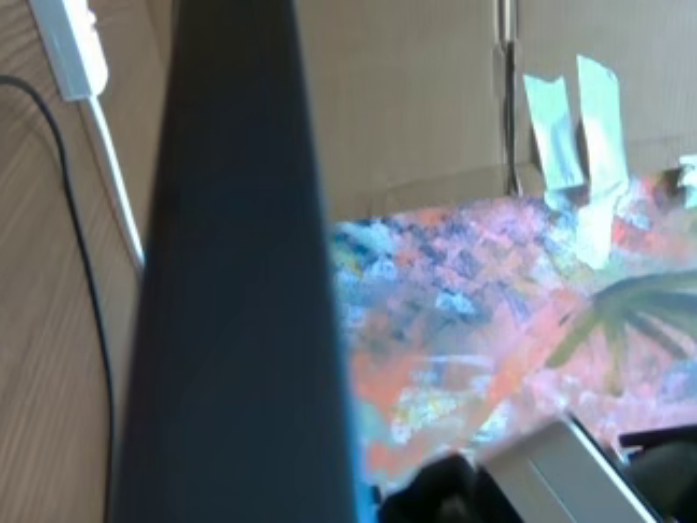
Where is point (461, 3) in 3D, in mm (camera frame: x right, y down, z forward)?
(137, -321, 887)

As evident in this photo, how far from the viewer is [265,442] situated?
0.183ft

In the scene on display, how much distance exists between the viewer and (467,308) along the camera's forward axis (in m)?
1.147

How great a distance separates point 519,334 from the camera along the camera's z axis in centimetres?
119.0

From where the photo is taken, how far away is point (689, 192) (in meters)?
1.085

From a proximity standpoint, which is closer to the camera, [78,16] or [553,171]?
[78,16]

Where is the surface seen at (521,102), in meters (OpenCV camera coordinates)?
(0.227, -0.213, 0.969)

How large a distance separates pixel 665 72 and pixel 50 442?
905mm

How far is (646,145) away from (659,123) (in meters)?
0.033

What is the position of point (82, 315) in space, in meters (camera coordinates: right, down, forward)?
(-0.182, 0.037, 0.461)

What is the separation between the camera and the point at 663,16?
93.5cm

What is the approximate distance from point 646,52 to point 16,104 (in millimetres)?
827

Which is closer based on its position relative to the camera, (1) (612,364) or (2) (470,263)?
(2) (470,263)

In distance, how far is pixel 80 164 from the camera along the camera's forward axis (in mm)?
498

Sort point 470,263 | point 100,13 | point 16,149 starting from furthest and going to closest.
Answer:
point 470,263
point 100,13
point 16,149

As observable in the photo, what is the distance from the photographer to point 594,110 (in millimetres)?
992

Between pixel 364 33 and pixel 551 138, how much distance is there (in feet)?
1.005

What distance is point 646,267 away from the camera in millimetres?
1150

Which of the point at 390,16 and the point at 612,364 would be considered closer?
the point at 390,16

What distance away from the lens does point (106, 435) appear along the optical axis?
472 millimetres

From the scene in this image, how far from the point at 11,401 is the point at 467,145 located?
76.7cm

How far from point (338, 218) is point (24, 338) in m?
0.682

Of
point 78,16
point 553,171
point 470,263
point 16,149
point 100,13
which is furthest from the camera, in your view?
point 470,263
